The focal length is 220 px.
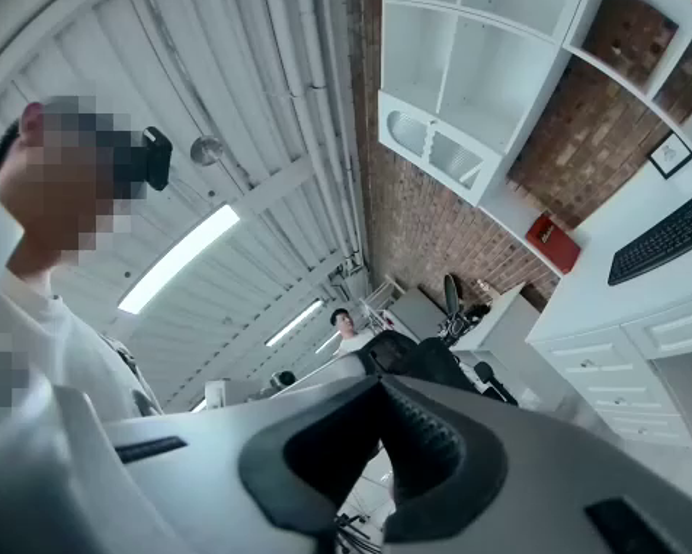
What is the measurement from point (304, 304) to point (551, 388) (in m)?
3.892

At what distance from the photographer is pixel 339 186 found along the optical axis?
213.1 cm

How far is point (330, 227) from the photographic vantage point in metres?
3.263

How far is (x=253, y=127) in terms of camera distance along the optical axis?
153.2 cm

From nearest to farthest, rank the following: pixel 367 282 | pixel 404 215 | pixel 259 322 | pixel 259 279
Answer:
pixel 404 215, pixel 259 279, pixel 259 322, pixel 367 282

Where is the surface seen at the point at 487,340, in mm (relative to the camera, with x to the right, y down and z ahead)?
(863, 409, 1156)

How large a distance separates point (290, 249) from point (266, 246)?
402mm

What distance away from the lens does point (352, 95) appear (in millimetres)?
1411

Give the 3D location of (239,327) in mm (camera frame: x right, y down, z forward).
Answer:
(-1751, 822, 3476)

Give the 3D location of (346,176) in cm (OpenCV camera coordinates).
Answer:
(-1.3, -101.3, 211.5)

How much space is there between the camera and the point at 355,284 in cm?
458.4

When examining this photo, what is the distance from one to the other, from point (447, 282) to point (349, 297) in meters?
3.008

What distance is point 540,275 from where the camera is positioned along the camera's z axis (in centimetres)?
109.7

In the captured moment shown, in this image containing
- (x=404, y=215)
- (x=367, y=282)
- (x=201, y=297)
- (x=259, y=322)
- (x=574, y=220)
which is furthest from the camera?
(x=367, y=282)

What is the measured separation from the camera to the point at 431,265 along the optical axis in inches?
90.54

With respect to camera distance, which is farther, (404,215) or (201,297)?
(201,297)

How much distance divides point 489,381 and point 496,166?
1022 mm

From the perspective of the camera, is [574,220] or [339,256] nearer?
[574,220]

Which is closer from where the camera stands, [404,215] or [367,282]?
[404,215]

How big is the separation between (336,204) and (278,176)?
2.267ft

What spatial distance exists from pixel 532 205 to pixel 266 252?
107.50 inches

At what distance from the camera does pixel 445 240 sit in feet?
5.807

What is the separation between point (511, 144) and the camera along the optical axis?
545 millimetres
